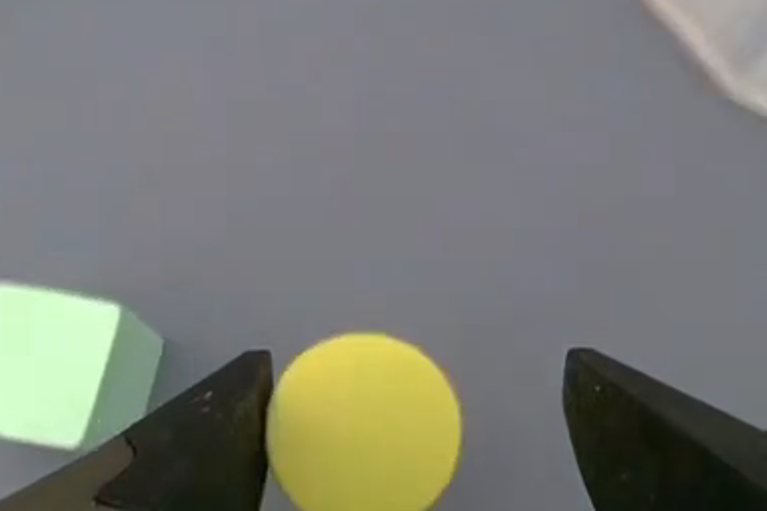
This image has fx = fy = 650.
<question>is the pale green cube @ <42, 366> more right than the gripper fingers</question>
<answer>no</answer>
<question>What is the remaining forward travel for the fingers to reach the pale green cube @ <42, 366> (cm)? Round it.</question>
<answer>2</answer>
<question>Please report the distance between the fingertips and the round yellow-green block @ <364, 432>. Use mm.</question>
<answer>22</answer>
